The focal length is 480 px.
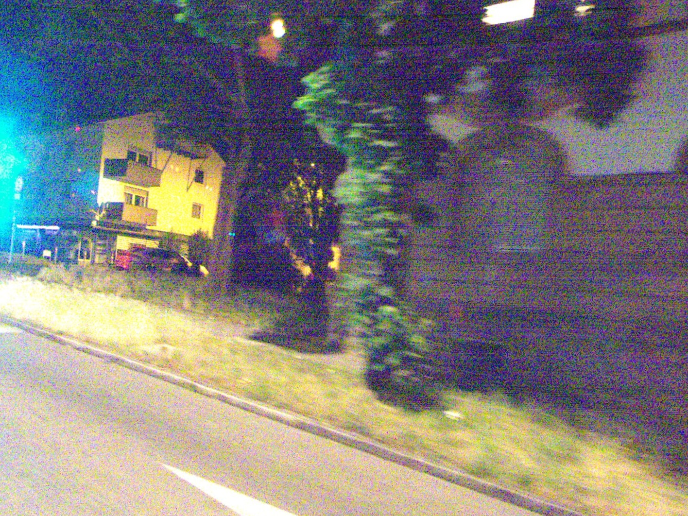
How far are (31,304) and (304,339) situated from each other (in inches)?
194

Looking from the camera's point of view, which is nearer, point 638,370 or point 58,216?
point 638,370

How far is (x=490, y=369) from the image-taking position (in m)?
7.35

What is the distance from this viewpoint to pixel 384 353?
514cm

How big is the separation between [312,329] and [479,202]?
444cm

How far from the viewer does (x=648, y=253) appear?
6.47 metres

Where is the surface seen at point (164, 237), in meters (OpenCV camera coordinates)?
(-12.11, -1.33, 32.49)

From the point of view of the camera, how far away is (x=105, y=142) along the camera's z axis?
31150 millimetres

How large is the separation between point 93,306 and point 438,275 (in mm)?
6161

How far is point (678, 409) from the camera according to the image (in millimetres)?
6123

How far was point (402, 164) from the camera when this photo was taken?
5.35 metres

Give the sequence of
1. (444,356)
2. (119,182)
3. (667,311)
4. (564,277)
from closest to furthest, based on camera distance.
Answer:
(667,311)
(564,277)
(444,356)
(119,182)

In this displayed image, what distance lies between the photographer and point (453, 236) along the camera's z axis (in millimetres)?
8051

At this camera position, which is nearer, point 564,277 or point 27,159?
point 564,277

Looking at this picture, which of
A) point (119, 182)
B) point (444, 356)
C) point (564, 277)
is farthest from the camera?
point (119, 182)

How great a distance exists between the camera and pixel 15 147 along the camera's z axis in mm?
36841

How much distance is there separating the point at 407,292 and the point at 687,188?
4.03 metres

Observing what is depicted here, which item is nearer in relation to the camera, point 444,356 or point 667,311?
point 667,311

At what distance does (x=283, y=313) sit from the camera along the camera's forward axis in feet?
39.7

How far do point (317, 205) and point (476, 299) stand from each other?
1896 centimetres

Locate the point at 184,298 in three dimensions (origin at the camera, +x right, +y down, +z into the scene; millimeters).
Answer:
(-4168, 1014, 12469)

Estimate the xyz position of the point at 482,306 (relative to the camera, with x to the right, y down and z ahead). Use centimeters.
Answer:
(217, 74, 752)

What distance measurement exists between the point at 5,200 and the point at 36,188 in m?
4.53
